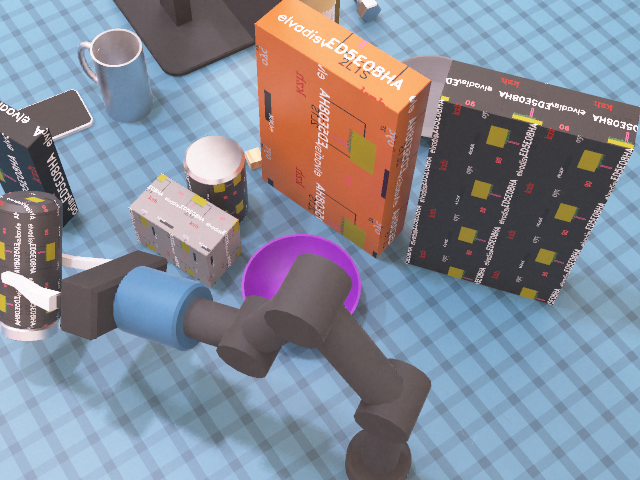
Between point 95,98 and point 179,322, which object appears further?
point 95,98

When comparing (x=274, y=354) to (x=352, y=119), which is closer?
(x=274, y=354)

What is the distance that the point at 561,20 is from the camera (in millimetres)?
1378

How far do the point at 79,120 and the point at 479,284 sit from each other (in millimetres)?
580

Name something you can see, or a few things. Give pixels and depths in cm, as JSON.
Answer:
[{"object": "jar", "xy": [30, 260], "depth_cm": 95.4}]

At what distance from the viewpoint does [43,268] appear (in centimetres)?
96.4

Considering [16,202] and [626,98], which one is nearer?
[16,202]

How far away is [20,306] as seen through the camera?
3.176 ft

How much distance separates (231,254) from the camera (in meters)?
1.122

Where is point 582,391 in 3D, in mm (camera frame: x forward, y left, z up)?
(1063, -306, -177)

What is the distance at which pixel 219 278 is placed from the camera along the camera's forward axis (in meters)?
1.129

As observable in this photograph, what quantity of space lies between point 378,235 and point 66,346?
1.292 feet

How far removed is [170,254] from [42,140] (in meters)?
0.205

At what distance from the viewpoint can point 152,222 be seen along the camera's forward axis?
1079 mm

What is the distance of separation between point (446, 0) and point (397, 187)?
0.473m

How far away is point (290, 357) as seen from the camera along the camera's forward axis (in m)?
1.076

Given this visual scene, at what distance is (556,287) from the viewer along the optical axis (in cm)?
108.6

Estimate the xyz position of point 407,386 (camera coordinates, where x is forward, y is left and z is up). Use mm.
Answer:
(826, -79, -133)
